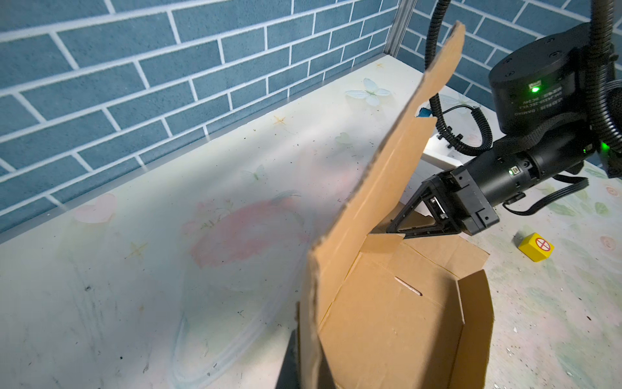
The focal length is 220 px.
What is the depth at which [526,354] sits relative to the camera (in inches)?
10.63

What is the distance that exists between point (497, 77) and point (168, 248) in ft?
1.356

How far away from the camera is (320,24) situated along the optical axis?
0.465 m

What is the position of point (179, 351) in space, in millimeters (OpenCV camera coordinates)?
(-136, 144, 242)

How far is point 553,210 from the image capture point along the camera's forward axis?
398 mm

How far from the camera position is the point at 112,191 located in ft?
1.108

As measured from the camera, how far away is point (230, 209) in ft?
1.114

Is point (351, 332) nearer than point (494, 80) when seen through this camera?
No

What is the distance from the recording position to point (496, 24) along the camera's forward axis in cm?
52.6

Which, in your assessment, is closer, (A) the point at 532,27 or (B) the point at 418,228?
(B) the point at 418,228

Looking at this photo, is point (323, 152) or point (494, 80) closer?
point (494, 80)

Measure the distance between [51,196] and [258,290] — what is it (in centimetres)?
34.1

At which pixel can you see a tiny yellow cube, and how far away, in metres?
(535, 247), 0.330 metres

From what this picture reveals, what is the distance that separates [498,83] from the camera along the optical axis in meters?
0.200

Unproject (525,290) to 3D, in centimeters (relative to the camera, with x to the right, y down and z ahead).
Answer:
(32.2, 10.4, 31.3)

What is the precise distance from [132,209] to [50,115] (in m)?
0.135

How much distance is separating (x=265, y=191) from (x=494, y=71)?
12.06 inches

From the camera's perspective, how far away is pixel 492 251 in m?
0.342
